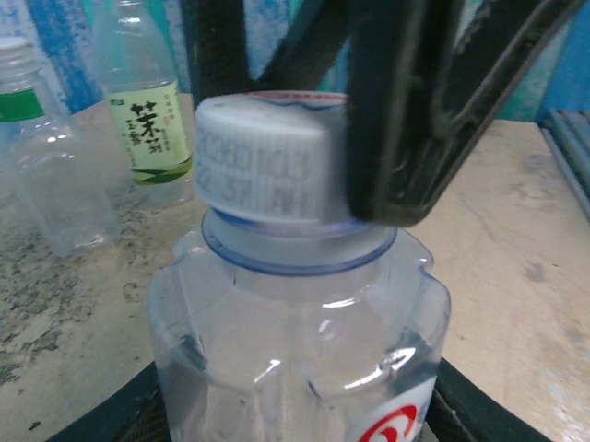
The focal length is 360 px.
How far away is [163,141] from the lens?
1.049 feet

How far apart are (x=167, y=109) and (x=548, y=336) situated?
0.332 metres

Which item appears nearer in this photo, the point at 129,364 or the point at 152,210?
the point at 129,364

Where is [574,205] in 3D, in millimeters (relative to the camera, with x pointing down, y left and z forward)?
(-15, -271, 347)

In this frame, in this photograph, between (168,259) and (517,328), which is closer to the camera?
(517,328)

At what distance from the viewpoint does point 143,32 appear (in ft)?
0.925

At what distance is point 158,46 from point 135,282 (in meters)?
0.192

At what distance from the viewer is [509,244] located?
11.98 inches

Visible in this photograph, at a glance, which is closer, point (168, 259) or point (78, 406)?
point (78, 406)

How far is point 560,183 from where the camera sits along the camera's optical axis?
0.379 metres

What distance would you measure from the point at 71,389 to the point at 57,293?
9.1 cm

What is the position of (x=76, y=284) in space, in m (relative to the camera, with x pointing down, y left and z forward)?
(0.050, 0.172, 0.280)

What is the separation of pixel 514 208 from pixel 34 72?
41.4 cm

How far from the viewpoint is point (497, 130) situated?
0.493 metres

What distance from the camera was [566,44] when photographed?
0.498 metres

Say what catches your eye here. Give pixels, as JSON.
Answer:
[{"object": "upright bottle", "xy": [295, 341]}, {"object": "cap", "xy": [267, 166]}]

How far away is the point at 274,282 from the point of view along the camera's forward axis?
0.211 ft

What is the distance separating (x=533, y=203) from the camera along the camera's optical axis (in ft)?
1.156
